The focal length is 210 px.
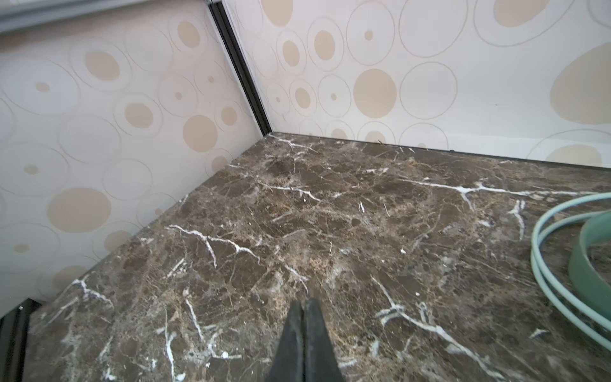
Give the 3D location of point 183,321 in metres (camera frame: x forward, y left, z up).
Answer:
(0.320, 0.183, -0.187)

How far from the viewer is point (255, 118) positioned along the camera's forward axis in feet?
2.621

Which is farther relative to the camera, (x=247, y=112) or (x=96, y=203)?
(x=247, y=112)

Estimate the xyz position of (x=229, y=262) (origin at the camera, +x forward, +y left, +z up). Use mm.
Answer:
(378, 134, -123)

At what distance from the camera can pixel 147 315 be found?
1.142 feet

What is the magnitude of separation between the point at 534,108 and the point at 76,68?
34.32 inches

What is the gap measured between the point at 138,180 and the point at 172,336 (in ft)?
1.417

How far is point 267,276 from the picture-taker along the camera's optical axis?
335 mm

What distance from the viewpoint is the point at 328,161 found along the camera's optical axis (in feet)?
1.708

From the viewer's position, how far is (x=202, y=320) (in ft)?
1.025

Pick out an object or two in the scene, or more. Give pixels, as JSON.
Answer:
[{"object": "mint-green headphones", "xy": [580, 272]}]

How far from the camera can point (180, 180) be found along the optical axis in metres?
0.655

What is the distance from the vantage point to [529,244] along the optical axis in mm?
260

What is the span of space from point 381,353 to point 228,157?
0.688 metres

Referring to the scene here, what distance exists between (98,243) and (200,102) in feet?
1.449

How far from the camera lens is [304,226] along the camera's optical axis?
1.274ft

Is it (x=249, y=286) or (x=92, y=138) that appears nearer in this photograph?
(x=249, y=286)

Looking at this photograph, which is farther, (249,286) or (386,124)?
(386,124)
